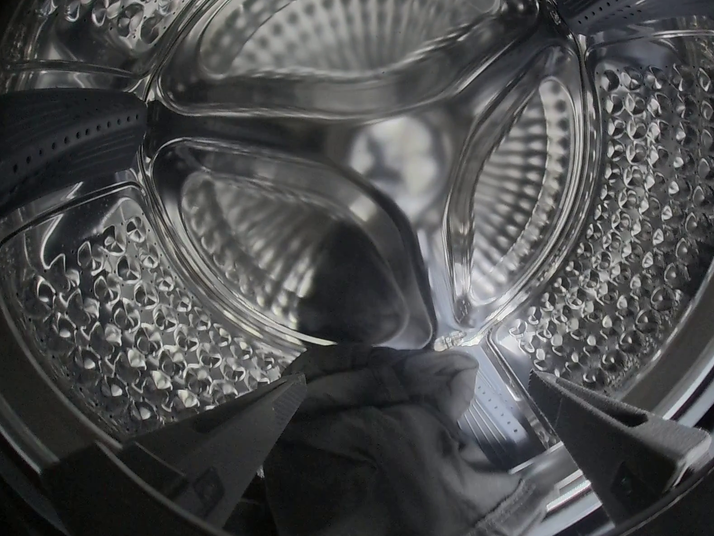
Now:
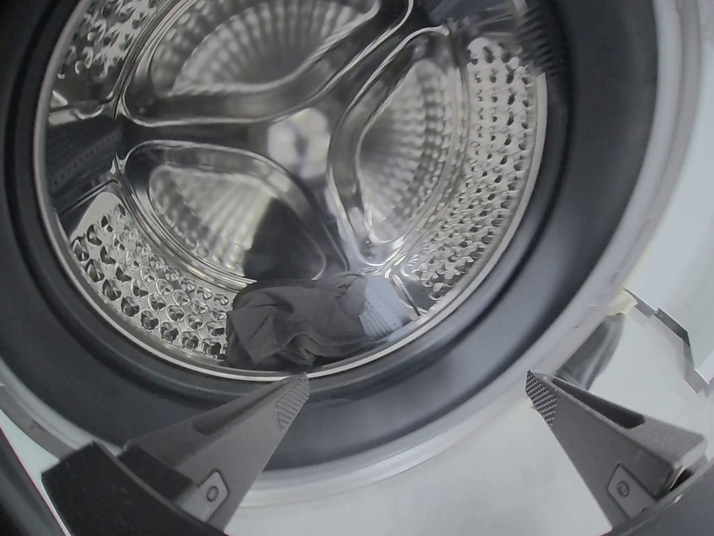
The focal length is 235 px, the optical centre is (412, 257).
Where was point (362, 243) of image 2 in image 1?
[458, 302]
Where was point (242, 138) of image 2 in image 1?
[315, 147]
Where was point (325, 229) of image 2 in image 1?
[414, 279]
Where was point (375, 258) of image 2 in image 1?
[469, 323]
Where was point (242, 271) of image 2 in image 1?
[295, 323]
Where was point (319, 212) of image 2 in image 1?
[412, 256]
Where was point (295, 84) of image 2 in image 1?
[403, 78]
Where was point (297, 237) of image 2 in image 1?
[375, 288]
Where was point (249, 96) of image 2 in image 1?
[336, 87]
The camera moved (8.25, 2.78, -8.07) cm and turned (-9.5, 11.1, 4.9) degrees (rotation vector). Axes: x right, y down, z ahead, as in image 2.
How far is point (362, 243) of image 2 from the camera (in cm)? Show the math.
In image 1: (458, 302)
Lens distortion: small
With the camera's turn undone = (458, 302) rotated by (9.5, -11.1, -4.9) degrees = (413, 260)
Shift in x = 413 - 362 = 51 px
Pixels from centre = 413 - 412 = 1 px
Depth = (focal length * move right - pixels from centre * move ahead) / shift = (235 * 8.25 - 1 * (-8.07)) / 51 = (1938.75 - (-8.07)) / 51 = 1946.82 / 51 = 38.2 cm
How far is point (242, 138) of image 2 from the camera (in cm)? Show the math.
In image 1: (315, 147)
Lens distortion: too large to triangulate
Depth by eye ≈ 22.1 cm
